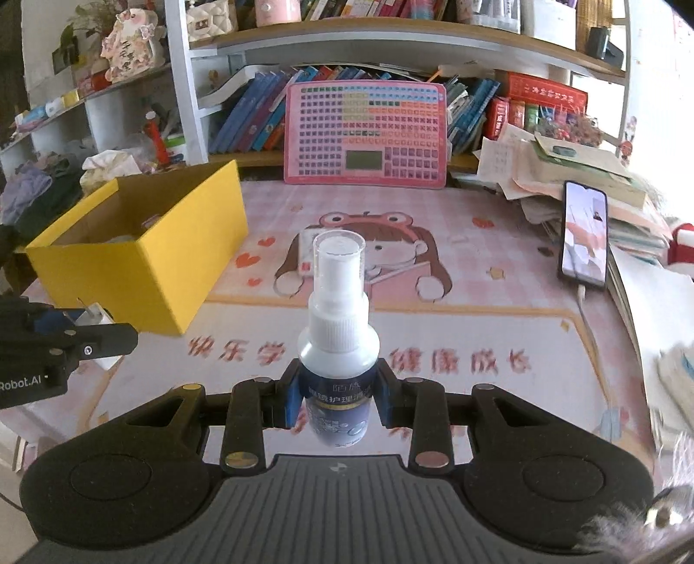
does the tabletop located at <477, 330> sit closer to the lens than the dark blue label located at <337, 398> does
No.
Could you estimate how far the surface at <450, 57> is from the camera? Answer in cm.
61 cm.
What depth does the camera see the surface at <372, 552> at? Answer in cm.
4 cm.
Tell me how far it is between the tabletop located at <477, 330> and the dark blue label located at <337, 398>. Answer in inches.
9 in.
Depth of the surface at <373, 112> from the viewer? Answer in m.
0.55 m.
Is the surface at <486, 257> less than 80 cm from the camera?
Yes.
